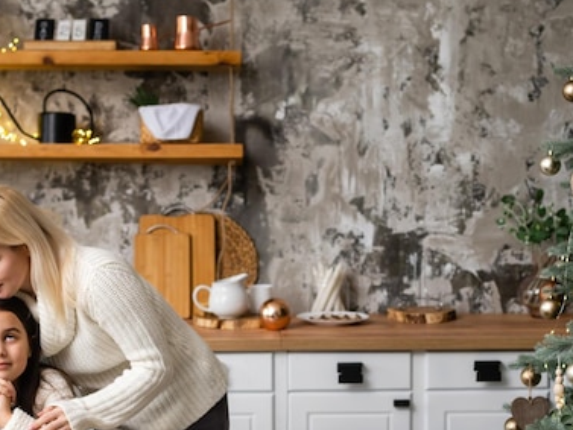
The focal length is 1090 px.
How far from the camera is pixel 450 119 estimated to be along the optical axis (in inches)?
167

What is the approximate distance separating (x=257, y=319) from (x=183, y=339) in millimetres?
1217

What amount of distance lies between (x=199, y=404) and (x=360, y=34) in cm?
196

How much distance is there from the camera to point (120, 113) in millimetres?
4194

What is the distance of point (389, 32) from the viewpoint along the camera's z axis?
4.22 metres

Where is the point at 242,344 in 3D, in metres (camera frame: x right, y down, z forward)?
(-0.15, 0.44, 3.68)

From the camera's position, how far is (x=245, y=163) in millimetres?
4229

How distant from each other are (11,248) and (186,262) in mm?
1755

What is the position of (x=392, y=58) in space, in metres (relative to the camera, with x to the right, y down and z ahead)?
(0.41, -0.60, 4.23)

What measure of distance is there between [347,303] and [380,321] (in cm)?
21

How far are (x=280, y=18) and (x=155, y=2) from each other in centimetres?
48

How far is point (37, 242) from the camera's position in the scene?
2.40 metres

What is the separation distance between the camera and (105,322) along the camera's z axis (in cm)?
243

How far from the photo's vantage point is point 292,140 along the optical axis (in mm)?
4233

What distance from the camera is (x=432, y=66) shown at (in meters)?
4.24

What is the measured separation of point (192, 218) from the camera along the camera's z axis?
416 cm

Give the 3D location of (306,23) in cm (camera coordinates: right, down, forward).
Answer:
(8, -73, 421)

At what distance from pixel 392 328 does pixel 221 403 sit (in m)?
1.22
